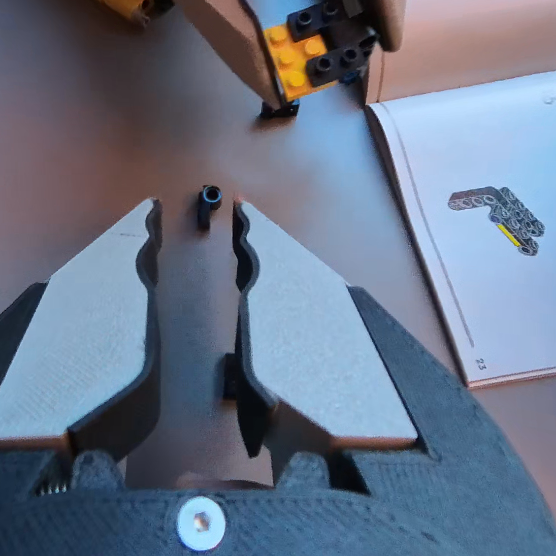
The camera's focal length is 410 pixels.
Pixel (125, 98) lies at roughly 17.4 cm from the camera.
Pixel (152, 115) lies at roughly 17.4 cm from the camera.
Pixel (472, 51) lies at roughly 18.5 cm from the camera.
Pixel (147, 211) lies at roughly 11.6 cm from the camera.
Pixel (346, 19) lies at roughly 12.4 cm from the camera.
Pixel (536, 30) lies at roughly 18.7 cm from the camera.
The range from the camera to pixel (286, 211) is 17.1 cm.
